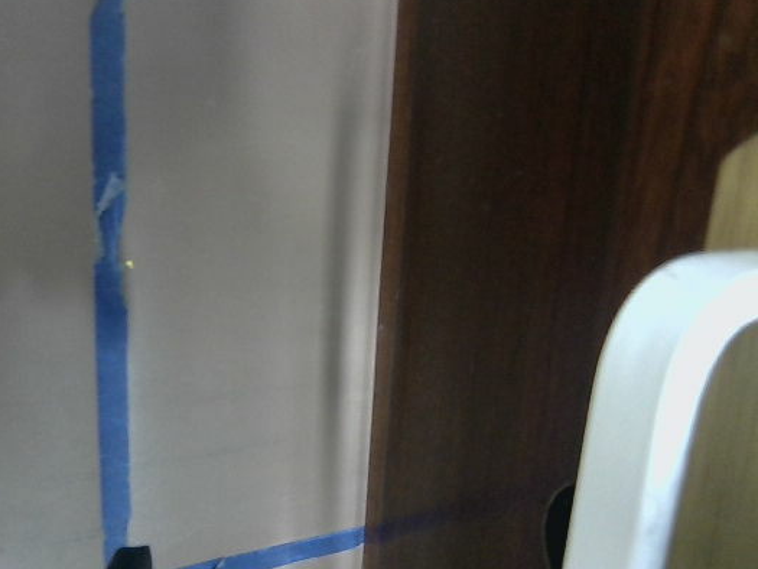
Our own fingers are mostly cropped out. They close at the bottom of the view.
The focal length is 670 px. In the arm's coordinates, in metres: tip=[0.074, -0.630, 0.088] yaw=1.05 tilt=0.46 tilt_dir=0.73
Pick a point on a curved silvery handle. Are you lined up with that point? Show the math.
Curved silvery handle: at (673, 329)
Where the gripper would land: (222, 416)
Error right in the image: about 0.043 m
Error up in the image: about 0.062 m
Image right, in the arm's axes = (cos(yaw), sin(yaw)) = (cos(1.05), sin(1.05)) = (0.498, 0.867)
Image up, in the arm's axes = (-sin(yaw), cos(yaw)) = (-0.867, 0.498)
Move = error right * image right + error up * image up = 0.043 * (0.498, 0.867) + 0.062 * (-0.867, 0.498) = (-0.032, 0.068) m
New position = tip + move = (0.074, -0.630) + (-0.032, 0.068) = (0.042, -0.562) m
Distance to move = sqrt((-0.032)^2 + 0.068^2) = 0.075 m
Lined up (within 0.02 m)? 0.075 >= 0.02, so no
